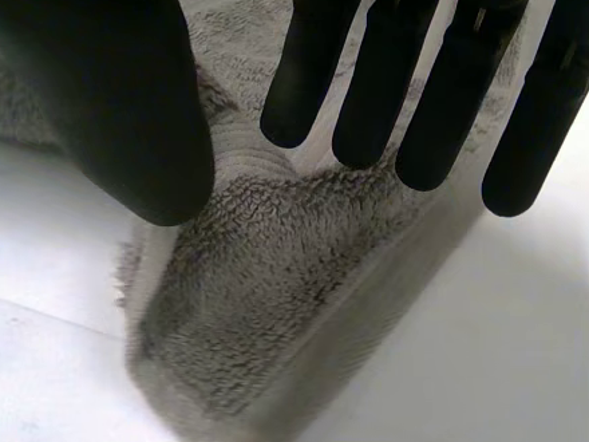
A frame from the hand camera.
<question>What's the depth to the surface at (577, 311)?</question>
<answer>6.0 inches</answer>
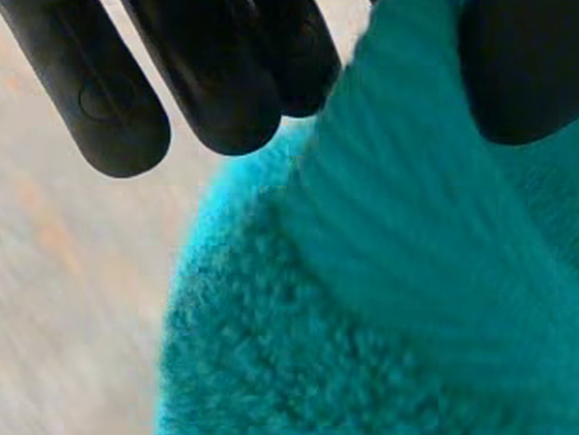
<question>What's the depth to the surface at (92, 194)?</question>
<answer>23.2 inches</answer>
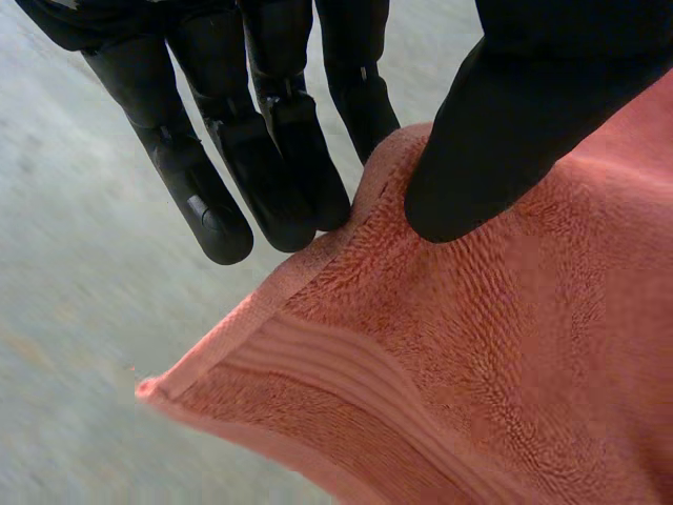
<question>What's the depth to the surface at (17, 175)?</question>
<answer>22.4 inches</answer>
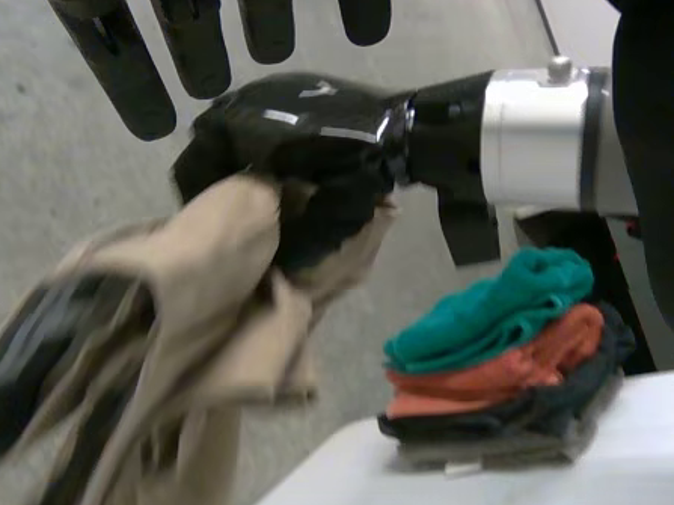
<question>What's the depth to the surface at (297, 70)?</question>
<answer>44.7 inches</answer>
